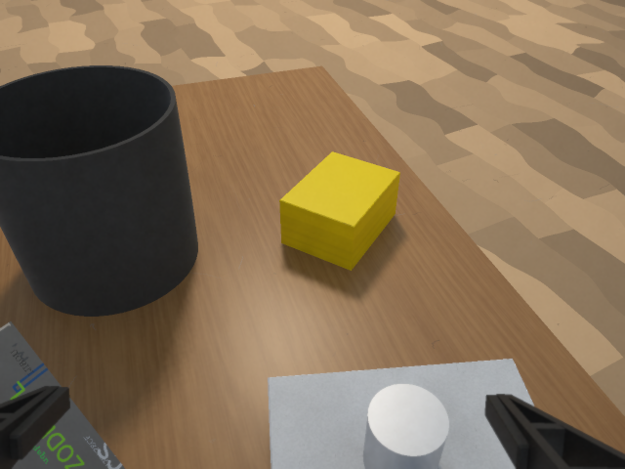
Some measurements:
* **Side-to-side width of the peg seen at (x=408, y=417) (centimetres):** 2
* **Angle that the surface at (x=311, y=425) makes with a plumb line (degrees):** 90
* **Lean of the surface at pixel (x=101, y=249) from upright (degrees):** 1
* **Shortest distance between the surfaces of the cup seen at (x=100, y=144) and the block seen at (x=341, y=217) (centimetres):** 4
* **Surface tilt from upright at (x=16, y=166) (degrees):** 0
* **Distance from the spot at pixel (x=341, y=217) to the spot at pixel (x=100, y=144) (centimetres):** 13
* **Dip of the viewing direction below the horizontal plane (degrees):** 40
